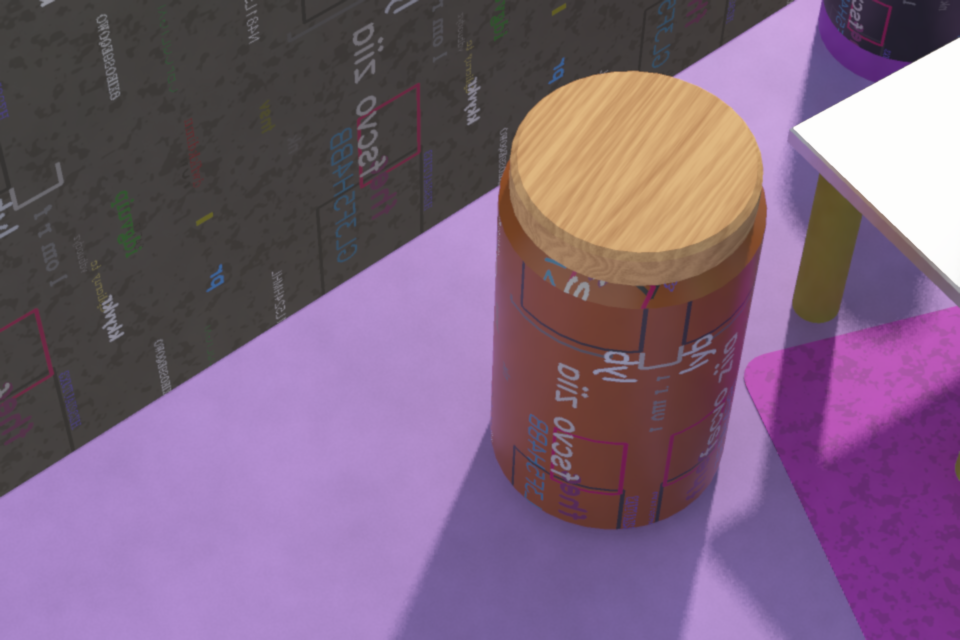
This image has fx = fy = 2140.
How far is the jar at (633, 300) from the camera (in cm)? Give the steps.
Real span ≈ 8.0 cm
Edge pixels: (495, 296), (750, 305)
Span in the image = √((750 − 495)² + (305 − 296)²) = 255 px
Depth = focal length × real span / span in the image = 2140 × 8.0 / 255 = 67.1 cm
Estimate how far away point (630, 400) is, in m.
0.669
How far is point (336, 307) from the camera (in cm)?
79.3
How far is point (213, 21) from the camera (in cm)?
95.8
